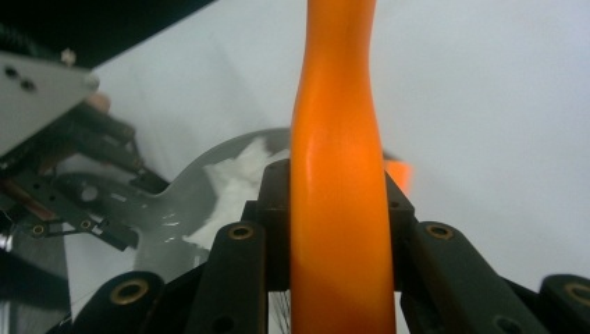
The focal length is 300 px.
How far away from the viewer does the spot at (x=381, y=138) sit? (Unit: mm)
Depth: 230mm.
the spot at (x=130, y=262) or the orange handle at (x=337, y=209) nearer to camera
The orange handle at (x=337, y=209) sits closer.
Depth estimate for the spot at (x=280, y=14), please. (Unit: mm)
Approximately 324mm.
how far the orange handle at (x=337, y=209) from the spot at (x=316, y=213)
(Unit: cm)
0.5cm or so.
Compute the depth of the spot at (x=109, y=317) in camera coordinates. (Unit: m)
It's about 0.051m away.
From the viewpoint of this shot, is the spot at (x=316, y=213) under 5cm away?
nope
